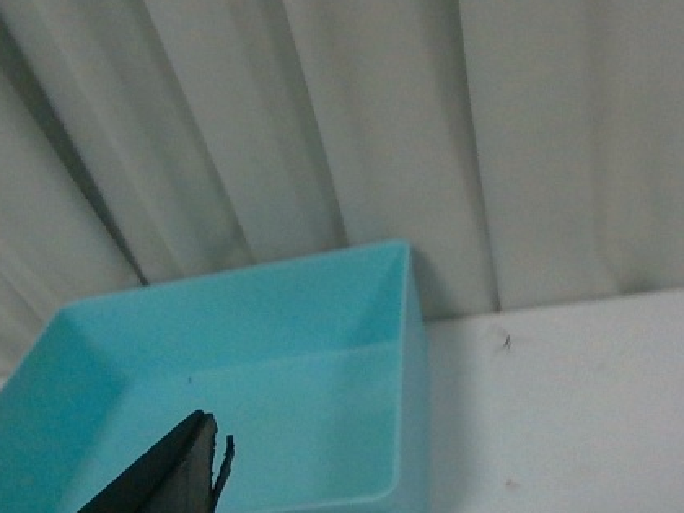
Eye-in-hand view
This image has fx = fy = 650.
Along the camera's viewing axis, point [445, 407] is 494 mm out.
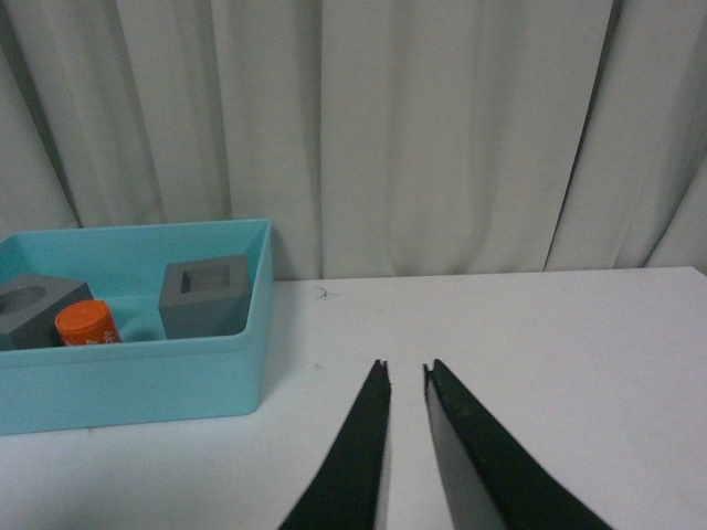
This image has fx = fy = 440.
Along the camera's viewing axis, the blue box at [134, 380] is 371 mm out.
